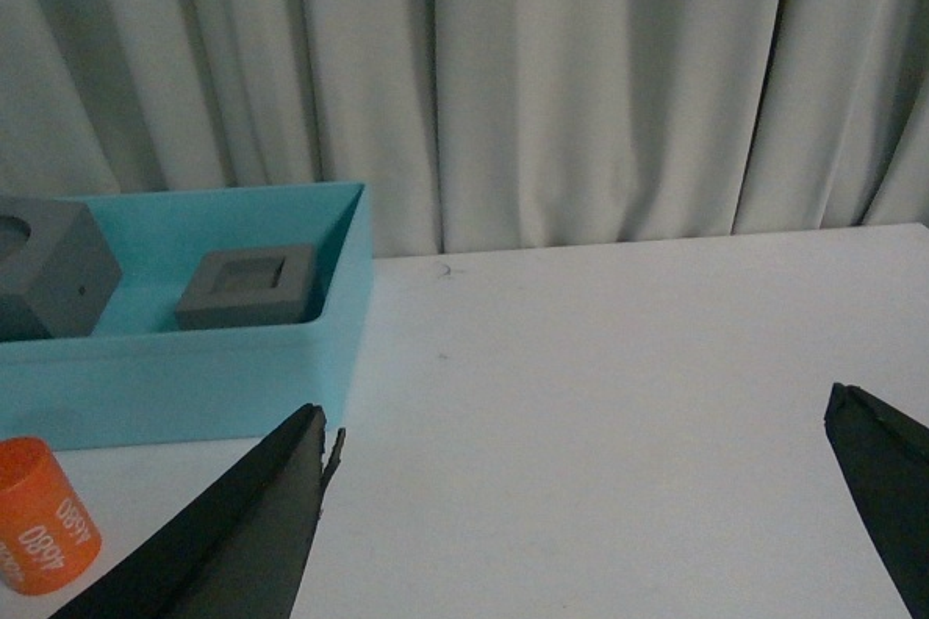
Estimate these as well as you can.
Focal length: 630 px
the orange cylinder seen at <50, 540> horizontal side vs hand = left
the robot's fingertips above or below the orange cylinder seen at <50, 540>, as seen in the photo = above
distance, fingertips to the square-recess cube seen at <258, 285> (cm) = 42.6
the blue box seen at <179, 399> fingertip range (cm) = 40.0
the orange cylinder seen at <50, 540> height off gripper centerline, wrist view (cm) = down 23.1
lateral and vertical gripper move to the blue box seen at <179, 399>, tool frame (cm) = left 22.9 and down 21.8
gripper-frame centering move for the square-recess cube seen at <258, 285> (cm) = left 19.6 and down 18.0
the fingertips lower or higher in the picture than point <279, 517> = higher
